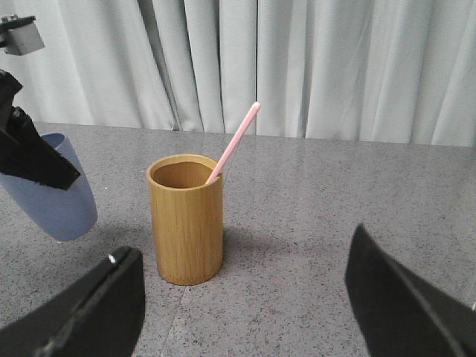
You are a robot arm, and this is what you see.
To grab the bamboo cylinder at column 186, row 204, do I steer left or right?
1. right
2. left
2.
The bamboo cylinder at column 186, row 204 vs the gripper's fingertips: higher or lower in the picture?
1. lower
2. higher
2.
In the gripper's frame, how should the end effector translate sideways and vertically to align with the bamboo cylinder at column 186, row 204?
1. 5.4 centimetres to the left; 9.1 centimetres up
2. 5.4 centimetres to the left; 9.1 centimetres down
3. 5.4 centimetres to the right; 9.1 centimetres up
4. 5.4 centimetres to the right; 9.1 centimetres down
2.
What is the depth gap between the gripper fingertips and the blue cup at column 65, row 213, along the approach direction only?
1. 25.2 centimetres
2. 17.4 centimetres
1.
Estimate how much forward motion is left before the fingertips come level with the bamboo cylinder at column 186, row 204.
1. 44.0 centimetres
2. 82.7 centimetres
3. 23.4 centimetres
3.
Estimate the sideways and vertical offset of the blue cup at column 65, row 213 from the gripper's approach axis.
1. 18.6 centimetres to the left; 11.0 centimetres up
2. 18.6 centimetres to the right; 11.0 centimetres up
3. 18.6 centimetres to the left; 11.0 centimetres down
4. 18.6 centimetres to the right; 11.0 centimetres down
3.
